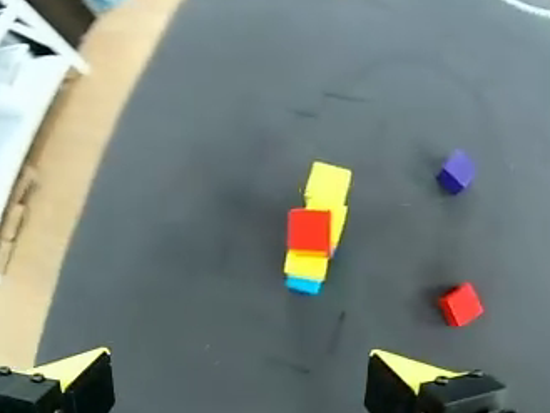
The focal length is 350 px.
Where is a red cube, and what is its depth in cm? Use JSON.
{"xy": [308, 223], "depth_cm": 24.6}
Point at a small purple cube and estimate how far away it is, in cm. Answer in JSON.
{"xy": [457, 176], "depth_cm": 30.0}
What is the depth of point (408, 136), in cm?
35.2
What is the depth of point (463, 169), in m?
0.300
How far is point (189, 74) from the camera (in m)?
0.444
